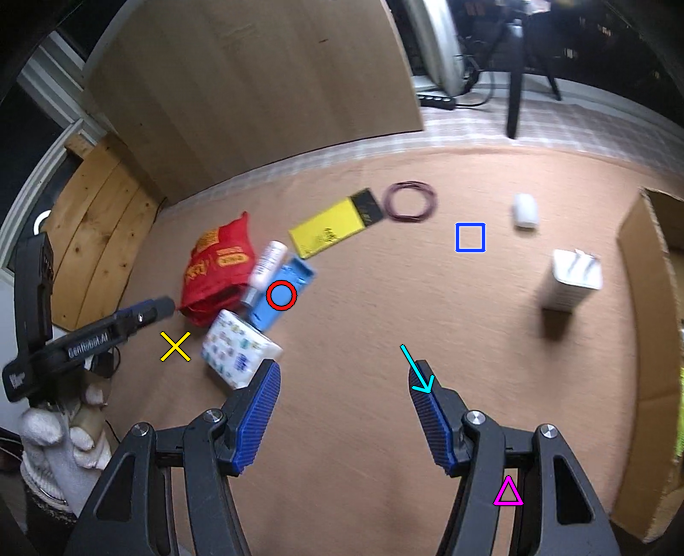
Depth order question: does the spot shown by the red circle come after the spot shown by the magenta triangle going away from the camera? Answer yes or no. yes
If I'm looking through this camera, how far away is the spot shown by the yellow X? 0.303 metres
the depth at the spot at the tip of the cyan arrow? 0.090 metres
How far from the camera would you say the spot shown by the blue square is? 0.206 metres
